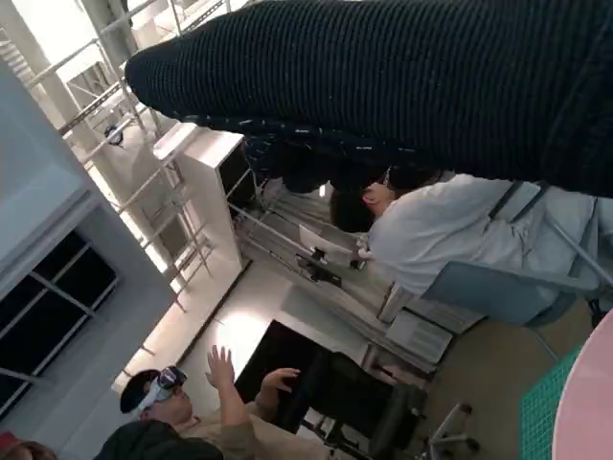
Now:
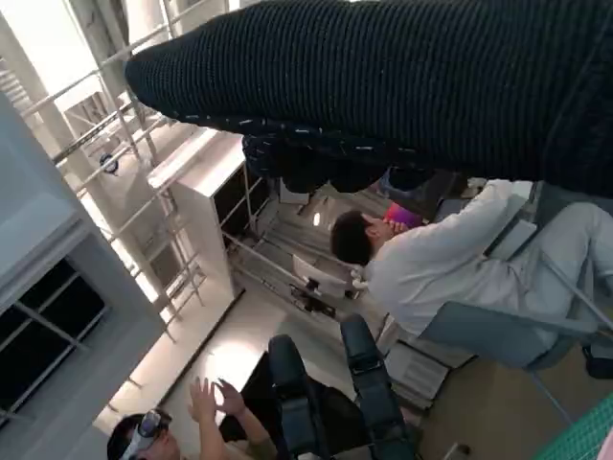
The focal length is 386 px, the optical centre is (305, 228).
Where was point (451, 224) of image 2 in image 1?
[459, 184]
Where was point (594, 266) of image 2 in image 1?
[599, 225]
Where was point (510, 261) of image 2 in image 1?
[513, 222]
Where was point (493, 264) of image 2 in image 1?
[498, 225]
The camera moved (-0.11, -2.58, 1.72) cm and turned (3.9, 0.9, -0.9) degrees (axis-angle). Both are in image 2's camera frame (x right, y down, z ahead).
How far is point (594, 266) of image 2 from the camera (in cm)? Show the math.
Match in image 1: (599, 225)
Lens distortion: small
Corrected for the turn = (599, 225) rotated by (-3.9, -0.9, 0.9) degrees = (590, 256)
Disparity in y = 256 - 266 = -10 px
Pixels from centre = 256 - 228 = 28 px
Depth = (focal length · move down - pixels from centre · move ahead) / disparity = (386 · (-2.58) - 28 · 1.72) / (-10) = (-995.88 - 48.16) / (-10) = -1044.04 / (-10) = 104.4 cm
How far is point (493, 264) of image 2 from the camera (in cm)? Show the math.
Match in image 1: (498, 225)
Lens distortion: small
Corrected for the turn = (498, 225) rotated by (-3.9, -0.9, 0.9) degrees = (491, 254)
Disparity in y = 254 - 264 = -10 px
Pixels from centre = 254 - 228 = 26 px
Depth = (focal length · move down - pixels from centre · move ahead) / disparity = (386 · (-2.58) - 26 · 1.72) / (-10) = (-995.88 - 44.72) / (-10) = -1040.6 / (-10) = 104.1 cm
